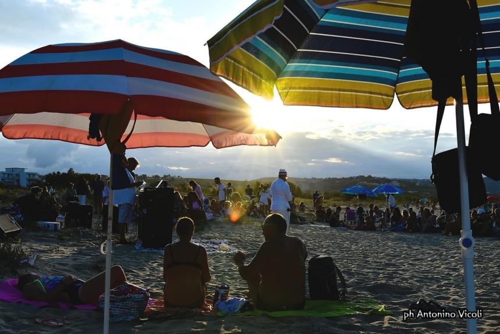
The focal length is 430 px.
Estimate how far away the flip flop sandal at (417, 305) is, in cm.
505.5
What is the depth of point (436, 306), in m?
5.098
